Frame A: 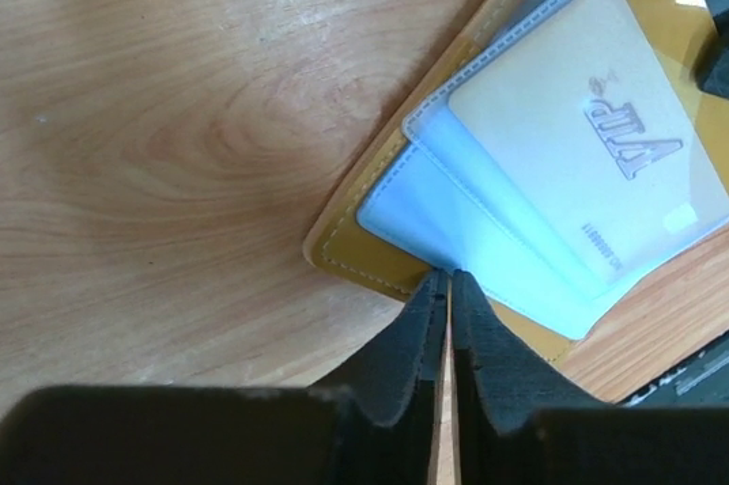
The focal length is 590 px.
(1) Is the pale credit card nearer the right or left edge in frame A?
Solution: right
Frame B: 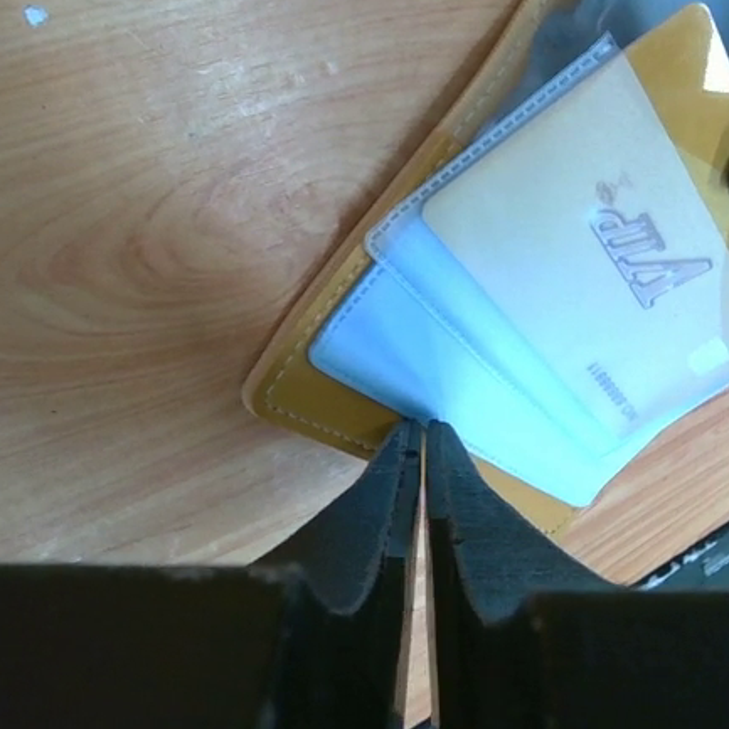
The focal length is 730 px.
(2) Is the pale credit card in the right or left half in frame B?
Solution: right
